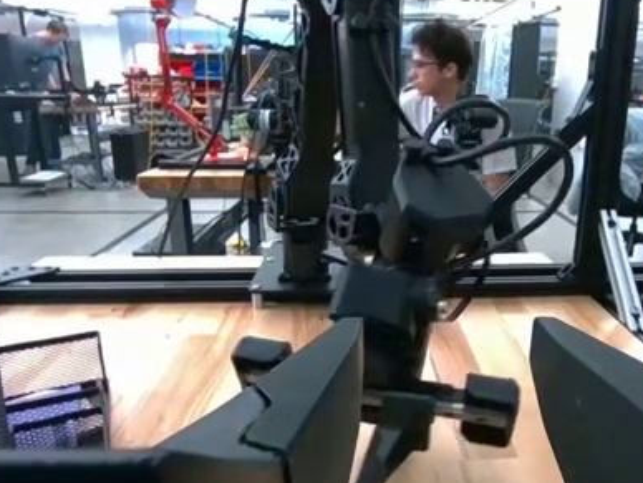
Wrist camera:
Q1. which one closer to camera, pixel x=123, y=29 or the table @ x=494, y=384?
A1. the table @ x=494, y=384

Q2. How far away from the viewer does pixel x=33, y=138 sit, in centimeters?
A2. ~529.3 cm

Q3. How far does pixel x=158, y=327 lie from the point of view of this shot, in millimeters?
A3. ~609 mm

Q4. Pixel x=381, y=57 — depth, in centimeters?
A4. ~42.6 cm

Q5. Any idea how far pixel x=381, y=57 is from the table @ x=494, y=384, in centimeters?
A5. ~26.4 cm

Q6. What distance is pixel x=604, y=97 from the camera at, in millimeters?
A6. ~573 mm

